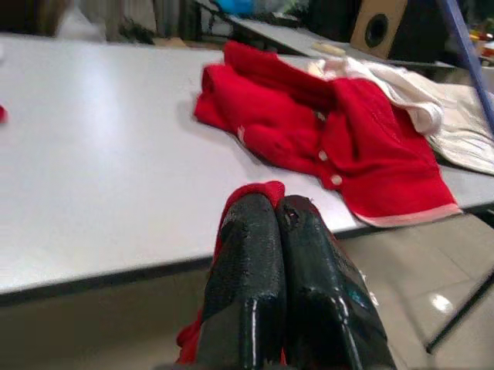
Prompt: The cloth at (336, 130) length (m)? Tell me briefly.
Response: In real life, the cloth at (336, 130) is about 0.368 m long.

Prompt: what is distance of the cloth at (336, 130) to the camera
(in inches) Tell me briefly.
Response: Relative to the camera, the cloth at (336, 130) sits at a depth of 14.8 in.

